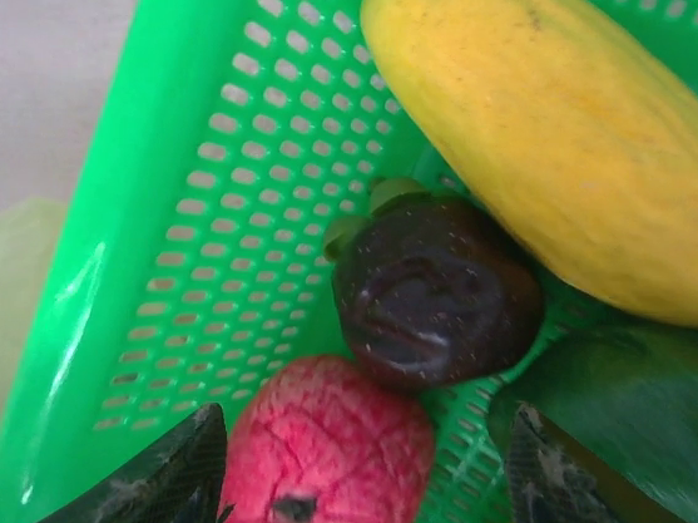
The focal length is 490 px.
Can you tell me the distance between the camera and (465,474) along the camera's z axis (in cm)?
17.3

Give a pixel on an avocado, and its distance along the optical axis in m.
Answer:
(644, 433), 0.101 m

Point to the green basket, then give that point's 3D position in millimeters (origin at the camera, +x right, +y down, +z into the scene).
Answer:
(182, 193), at (-40, -16, 120)

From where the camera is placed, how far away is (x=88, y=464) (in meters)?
0.137

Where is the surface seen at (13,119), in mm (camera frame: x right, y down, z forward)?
(-183, -77, 274)

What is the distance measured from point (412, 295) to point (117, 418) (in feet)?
0.291

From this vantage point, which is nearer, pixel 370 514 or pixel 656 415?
pixel 656 415

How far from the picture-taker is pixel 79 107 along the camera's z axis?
25.3 cm

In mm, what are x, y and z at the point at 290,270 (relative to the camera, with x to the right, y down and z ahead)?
(-19, 3, 161)

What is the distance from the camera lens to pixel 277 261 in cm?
15.5

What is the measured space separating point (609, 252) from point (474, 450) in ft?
0.302

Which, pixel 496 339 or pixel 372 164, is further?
pixel 372 164

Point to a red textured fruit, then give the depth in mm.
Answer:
(332,470), 131 mm

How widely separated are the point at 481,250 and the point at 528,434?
0.051 m

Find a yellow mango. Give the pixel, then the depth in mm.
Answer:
[569,132], 108 mm

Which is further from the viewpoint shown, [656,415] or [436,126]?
[436,126]

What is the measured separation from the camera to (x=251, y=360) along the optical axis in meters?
0.168

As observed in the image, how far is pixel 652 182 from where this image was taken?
0.338 ft

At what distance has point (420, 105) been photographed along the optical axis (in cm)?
12.8

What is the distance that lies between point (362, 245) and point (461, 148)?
0.120 feet

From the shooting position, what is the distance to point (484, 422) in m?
0.170

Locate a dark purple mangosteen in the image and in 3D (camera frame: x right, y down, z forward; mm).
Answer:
(431, 287), at (21, 7, 123)
